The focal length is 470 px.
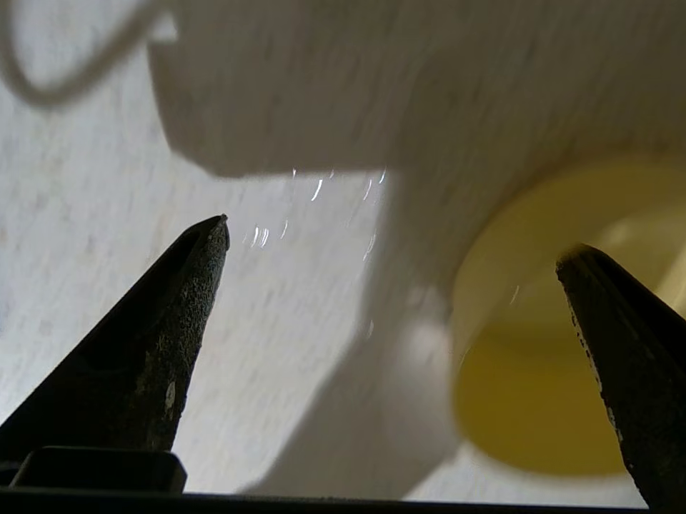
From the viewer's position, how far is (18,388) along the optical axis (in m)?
0.209

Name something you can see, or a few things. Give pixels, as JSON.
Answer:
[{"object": "yellow bowl", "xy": [537, 400]}]

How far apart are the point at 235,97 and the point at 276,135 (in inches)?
0.65

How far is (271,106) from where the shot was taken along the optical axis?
142 millimetres

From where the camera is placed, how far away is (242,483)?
0.250 metres

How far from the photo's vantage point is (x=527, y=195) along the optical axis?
0.514 feet

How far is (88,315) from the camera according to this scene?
0.187 metres

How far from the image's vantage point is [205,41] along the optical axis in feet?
0.436

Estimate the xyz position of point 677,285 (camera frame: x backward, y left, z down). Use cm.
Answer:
(-17.2, -12.7, 1.1)

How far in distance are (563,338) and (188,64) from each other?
16.8cm

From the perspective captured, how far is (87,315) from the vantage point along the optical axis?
188mm

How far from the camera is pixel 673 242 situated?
16.4 centimetres

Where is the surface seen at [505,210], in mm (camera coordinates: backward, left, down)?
(-161, -57, -16)
